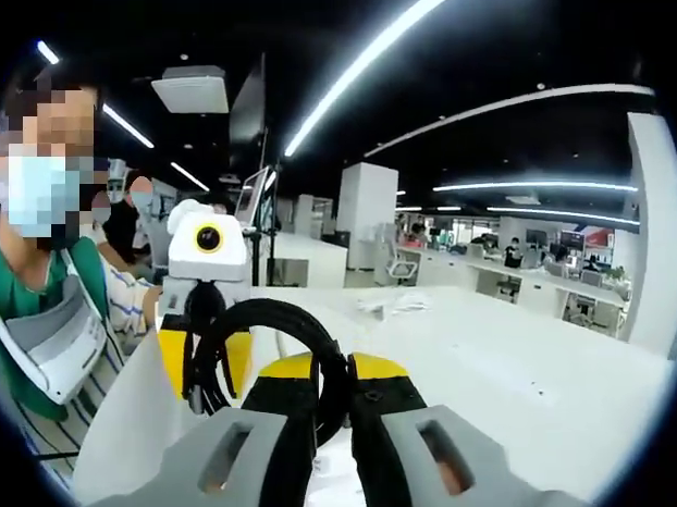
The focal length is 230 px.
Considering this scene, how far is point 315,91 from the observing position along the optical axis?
2.47 metres

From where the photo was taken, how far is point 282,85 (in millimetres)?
2318

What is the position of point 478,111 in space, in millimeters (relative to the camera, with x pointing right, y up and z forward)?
(1781, 1797, 2097)

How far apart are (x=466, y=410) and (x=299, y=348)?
294 mm

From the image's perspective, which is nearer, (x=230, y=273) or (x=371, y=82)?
(x=230, y=273)

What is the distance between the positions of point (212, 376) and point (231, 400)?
0.16m

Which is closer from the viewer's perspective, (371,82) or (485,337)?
(485,337)

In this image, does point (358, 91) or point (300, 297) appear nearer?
point (300, 297)

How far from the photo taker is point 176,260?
0.18 meters

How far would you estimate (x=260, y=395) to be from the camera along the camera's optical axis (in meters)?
0.07

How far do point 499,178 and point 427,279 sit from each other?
3076mm

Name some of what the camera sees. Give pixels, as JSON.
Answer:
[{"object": "black cable", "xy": [273, 317]}]

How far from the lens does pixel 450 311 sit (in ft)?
2.14

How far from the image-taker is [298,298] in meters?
0.66

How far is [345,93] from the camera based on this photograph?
2.56m

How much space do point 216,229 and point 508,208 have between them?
5.89 metres

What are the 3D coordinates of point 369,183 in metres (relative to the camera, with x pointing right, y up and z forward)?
(0.687, 1.550, 4.887)

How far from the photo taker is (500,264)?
2.56m
